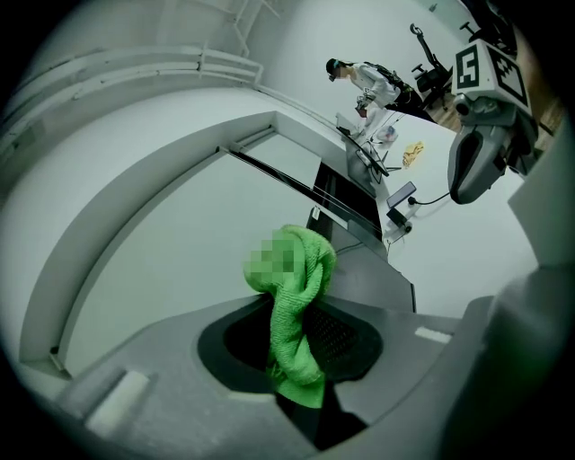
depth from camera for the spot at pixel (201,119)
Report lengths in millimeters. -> 575 mm.
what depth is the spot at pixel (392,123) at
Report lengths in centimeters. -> 90.2 cm.
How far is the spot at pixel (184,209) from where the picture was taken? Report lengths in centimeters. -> 45.1 cm.
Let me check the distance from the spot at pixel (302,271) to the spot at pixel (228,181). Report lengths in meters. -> 0.660 m.
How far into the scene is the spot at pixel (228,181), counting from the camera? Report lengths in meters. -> 0.619 m.
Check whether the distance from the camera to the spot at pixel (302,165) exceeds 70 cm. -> Yes.
